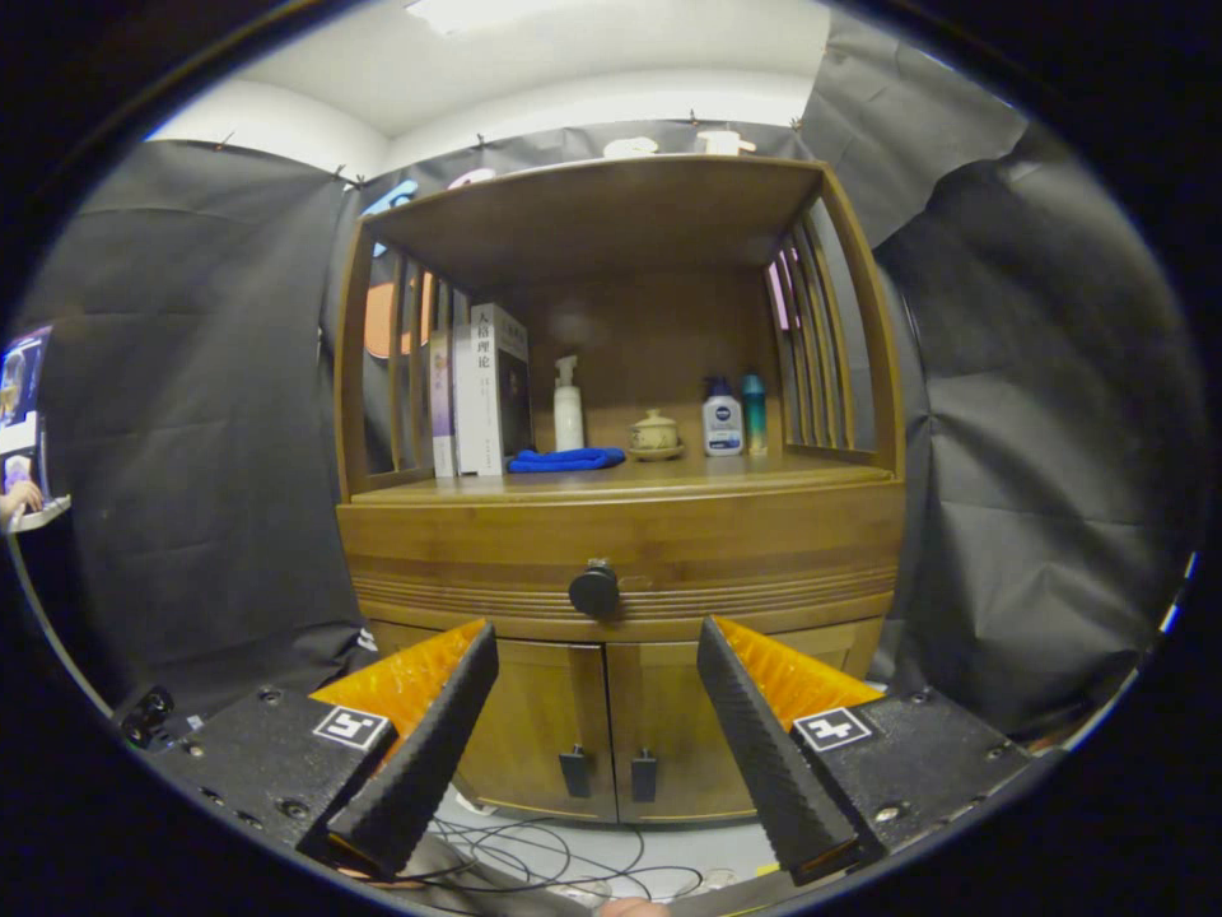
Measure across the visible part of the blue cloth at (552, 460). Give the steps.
Actual size ≈ 16.2 cm
Endpoints: (510, 461), (624, 459)
Size in pixels = √((624 - 510)² + (461 - 459)²) = 114 px
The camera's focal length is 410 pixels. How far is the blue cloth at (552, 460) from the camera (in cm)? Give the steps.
Depth = focal length · actual size / size in pixels = 410 · 16.2 / 114 = 58.3 cm
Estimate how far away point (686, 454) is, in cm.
66.6
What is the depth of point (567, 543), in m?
0.32
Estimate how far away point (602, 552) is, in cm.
31.3
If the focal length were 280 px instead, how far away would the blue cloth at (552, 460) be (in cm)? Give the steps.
Depth = focal length · actual size / size in pixels = 280 · 16.2 / 114 = 39.8 cm
